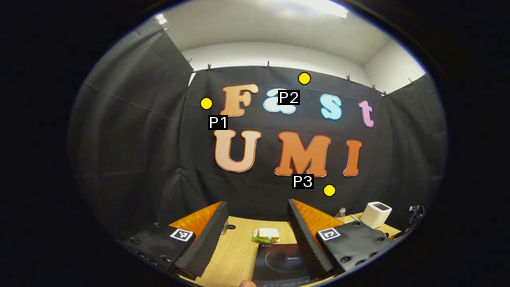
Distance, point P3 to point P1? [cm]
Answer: 112.9
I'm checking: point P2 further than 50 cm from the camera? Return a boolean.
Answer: true
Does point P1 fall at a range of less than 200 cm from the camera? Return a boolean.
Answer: true
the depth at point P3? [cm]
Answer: 68.2
